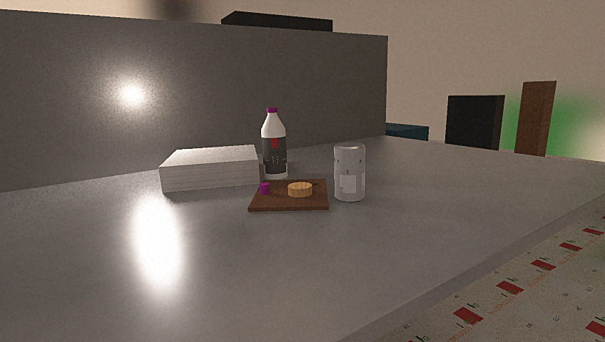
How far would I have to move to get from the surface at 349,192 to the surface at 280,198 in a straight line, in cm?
15.4
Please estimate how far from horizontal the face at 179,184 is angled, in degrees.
90
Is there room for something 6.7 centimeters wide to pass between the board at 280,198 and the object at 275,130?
No.
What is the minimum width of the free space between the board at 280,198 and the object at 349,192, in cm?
1.6
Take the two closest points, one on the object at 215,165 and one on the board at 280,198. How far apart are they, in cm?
0.6
